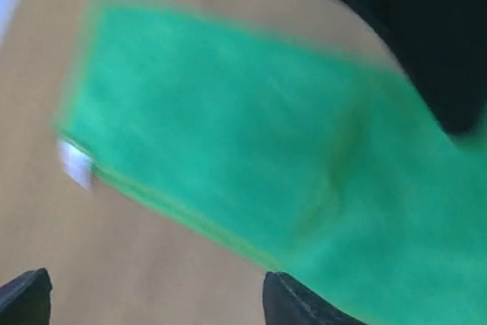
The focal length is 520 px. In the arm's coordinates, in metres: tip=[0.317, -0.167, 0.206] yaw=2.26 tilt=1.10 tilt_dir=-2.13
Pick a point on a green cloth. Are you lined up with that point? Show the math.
Green cloth: at (297, 153)
Where the gripper would land if it went straight down: (339, 280)
Offset right in the picture ≈ -0.022 m
Offset up in the picture ≈ 0.080 m
Picture right, in the arm's axes = (cos(yaw), sin(yaw)) = (cos(2.26), sin(2.26)) = (-0.636, 0.772)
Picture up, in the arm's axes = (-sin(yaw), cos(yaw)) = (-0.772, -0.636)
Move = offset right × picture right + offset up × picture up = -0.022 × (-0.636, 0.772) + 0.080 × (-0.772, -0.636) = (-0.048, -0.068) m
Target = tip + move = (0.317, -0.167) + (-0.048, -0.068) = (0.269, -0.235) m
Length of the move = √((-0.048)² + (-0.068)²) = 0.083 m
Lined up (within 0.02 m)? 0.083 ≥ 0.02, so no
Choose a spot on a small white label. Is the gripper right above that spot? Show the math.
Small white label: at (76, 162)
Where the gripper would land if it went straight down: (339, 280)
Offset right in the picture ≈ -0.211 m
Offset up in the picture ≈ 0.100 m
Picture right, in the arm's axes = (cos(yaw), sin(yaw)) = (cos(2.26), sin(2.26)) = (-0.636, 0.772)
Picture up, in the arm's axes = (-sin(yaw), cos(yaw)) = (-0.772, -0.636)
Move = offset right × picture right + offset up × picture up = -0.211 × (-0.636, 0.772) + 0.100 × (-0.772, -0.636) = (0.057, -0.226) m
Target = tip + move = (0.317, -0.167) + (0.057, -0.226) = (0.374, -0.393) m
Length of the move = √(0.057² + (-0.226)²) = 0.233 m
Lined up (within 0.02 m)? 0.233 ≥ 0.02, so no
